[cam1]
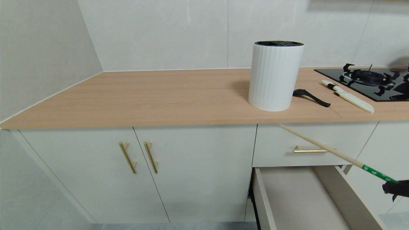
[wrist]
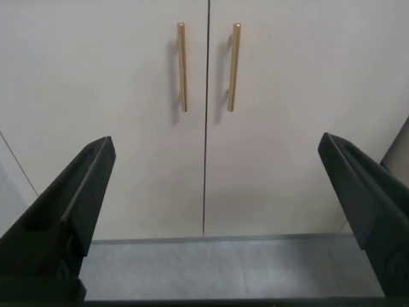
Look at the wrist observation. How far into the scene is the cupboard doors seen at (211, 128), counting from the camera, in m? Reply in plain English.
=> I'd say 0.535 m.
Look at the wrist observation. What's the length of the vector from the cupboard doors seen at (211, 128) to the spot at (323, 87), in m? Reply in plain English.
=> About 0.208 m.
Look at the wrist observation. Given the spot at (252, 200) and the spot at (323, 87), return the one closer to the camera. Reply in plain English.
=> Going with the spot at (323, 87).
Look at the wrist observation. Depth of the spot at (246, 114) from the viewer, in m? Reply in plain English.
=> Depth: 0.517 m.
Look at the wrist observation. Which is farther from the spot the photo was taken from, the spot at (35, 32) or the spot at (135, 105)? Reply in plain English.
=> The spot at (135, 105) is more distant.
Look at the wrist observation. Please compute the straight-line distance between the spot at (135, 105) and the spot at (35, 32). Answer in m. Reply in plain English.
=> Around 0.177 m, point to point.
